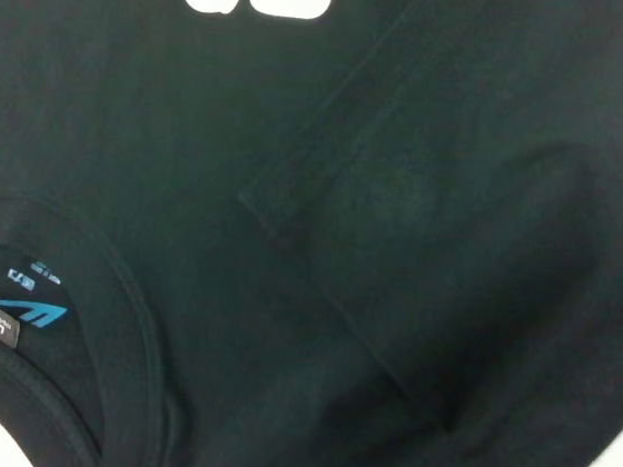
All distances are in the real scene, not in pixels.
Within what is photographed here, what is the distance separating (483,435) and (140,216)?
0.501 ft

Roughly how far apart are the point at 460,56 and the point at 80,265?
16.9 centimetres

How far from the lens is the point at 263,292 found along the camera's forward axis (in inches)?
9.50

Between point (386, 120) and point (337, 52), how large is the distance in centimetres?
3.3

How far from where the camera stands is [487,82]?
8.49 inches

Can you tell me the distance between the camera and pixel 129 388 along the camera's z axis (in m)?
0.256

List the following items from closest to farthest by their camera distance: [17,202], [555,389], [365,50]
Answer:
[555,389] → [365,50] → [17,202]

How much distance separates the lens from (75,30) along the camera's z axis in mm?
307

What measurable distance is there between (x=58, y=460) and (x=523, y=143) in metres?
0.208

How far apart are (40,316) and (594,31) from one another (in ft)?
0.753

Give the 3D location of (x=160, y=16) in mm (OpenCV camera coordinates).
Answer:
(-63, -91, 286)

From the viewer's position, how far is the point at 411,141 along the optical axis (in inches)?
8.86

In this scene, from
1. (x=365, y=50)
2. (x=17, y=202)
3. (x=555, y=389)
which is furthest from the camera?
(x=17, y=202)

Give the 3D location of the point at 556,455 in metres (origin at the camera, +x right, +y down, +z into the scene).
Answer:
(0.070, 0.063, 0.194)

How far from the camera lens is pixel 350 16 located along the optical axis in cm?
24.0

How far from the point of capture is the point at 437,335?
213mm

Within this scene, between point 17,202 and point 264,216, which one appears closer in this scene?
point 264,216

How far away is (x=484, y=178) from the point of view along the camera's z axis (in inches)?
8.37

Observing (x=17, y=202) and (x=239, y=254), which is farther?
(x=17, y=202)

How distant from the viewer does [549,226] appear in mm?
203

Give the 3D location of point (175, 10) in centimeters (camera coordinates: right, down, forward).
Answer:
(-5.7, -9.3, 28.2)

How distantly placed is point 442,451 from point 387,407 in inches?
0.83
